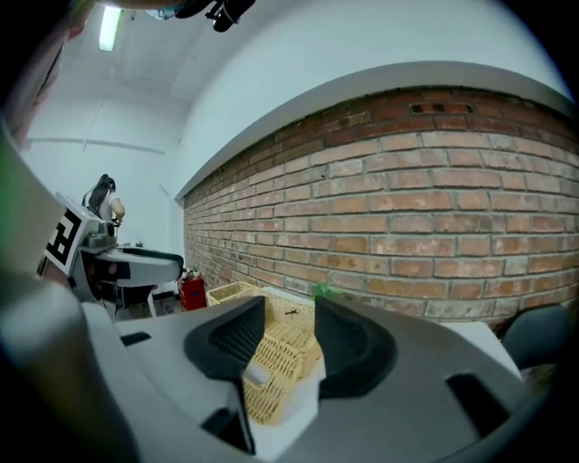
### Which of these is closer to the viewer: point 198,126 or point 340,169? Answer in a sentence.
In this photo, of point 198,126 and point 340,169, the one closer to the camera is point 340,169.

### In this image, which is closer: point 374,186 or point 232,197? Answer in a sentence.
Between point 374,186 and point 232,197, the one that comes first in depth is point 374,186.

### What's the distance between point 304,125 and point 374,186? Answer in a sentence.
The distance from point 304,125 to point 374,186 is 36.8 centimeters.

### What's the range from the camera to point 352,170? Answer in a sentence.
The range from the camera to point 352,170 is 37.4 centimeters.

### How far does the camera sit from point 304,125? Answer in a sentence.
Looking through the camera, point 304,125 is about 46.5 centimeters away.

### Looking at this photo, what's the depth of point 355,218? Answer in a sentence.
The z-distance from the camera to point 355,218 is 37.4 centimeters.

